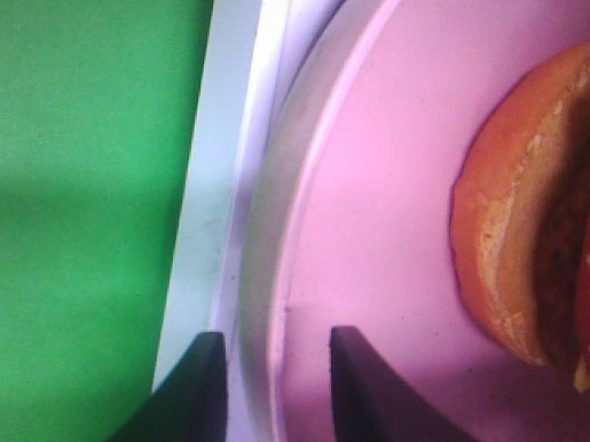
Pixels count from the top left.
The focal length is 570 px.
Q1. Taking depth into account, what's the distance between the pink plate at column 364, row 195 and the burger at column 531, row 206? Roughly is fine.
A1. 5 cm

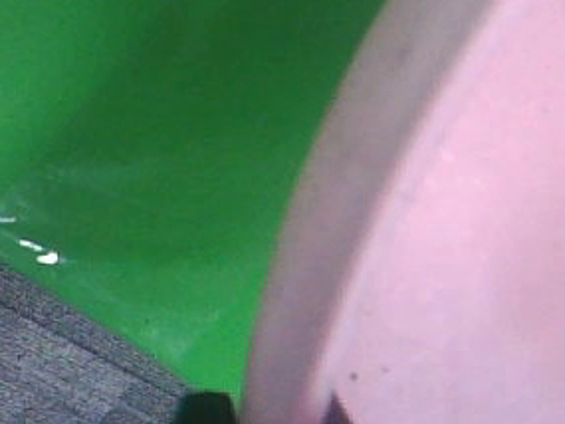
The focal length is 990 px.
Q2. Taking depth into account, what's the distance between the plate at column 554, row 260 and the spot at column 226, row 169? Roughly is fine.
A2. 10 cm

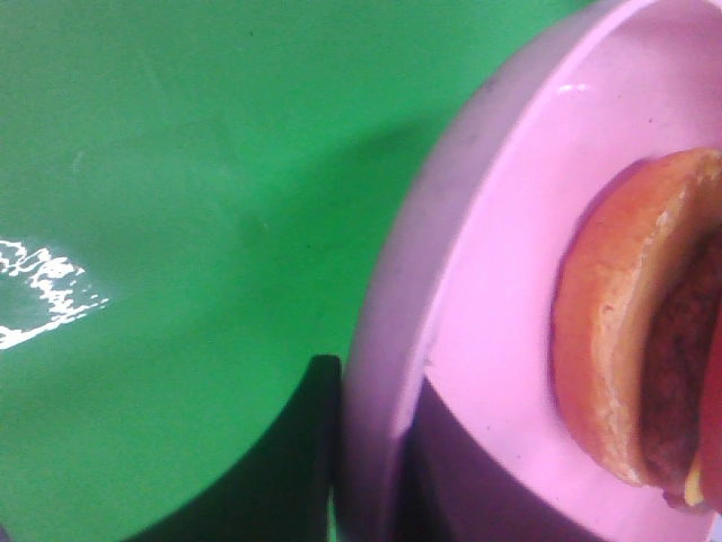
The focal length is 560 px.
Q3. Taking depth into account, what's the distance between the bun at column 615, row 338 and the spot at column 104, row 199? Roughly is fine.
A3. 17 cm

